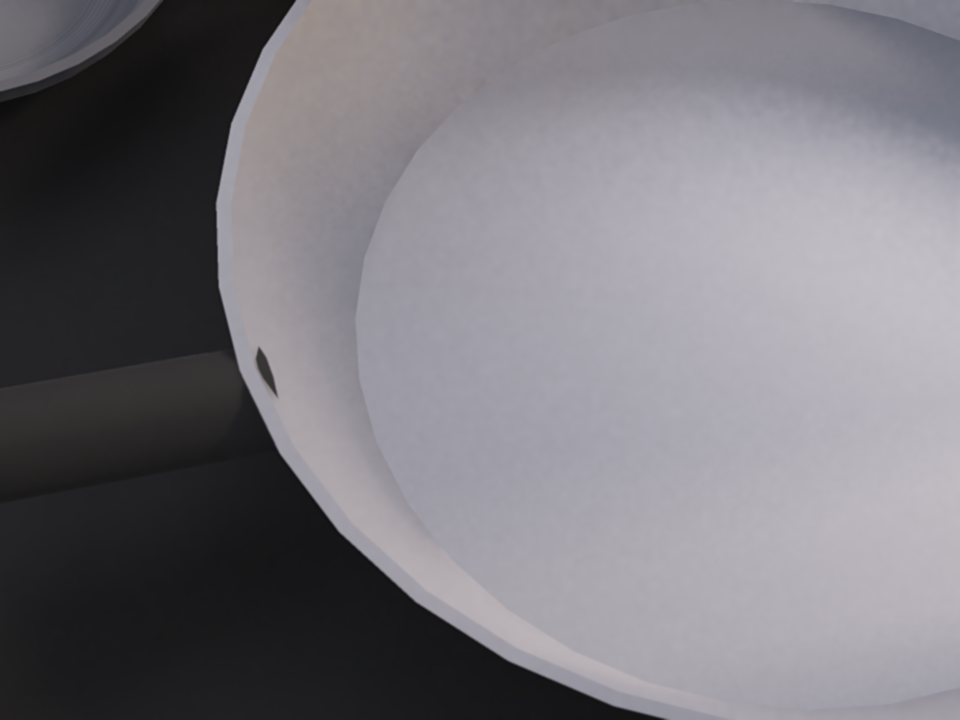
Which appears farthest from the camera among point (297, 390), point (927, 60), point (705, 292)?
point (927, 60)

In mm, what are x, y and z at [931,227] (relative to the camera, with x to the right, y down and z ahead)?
(101, -30, 586)

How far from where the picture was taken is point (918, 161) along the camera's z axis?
1.957 feet

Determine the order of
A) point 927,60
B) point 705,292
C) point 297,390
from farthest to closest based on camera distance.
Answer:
point 927,60, point 705,292, point 297,390

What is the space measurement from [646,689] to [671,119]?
0.156 metres

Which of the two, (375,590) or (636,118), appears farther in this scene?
(636,118)

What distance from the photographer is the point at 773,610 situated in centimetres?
53.2

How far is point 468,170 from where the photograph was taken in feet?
1.950

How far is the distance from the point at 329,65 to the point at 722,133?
3.67 inches

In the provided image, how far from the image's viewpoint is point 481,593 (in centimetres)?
52.7

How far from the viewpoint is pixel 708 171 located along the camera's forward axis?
59.5 centimetres

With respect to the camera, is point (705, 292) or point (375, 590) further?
point (705, 292)

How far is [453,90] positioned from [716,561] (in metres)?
0.133

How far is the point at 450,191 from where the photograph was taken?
23.27 inches

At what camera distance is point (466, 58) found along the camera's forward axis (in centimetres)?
60.3

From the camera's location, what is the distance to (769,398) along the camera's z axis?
561mm

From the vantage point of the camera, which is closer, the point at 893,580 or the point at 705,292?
the point at 893,580

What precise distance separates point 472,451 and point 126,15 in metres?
0.138

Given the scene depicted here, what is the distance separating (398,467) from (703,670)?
0.255 ft

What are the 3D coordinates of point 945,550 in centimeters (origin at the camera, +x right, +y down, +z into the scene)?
(9.6, 3.9, 54.0)

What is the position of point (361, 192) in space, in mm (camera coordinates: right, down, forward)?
(-26, -37, 582)

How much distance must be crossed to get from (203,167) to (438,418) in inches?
3.50

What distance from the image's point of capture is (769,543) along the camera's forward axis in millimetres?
541
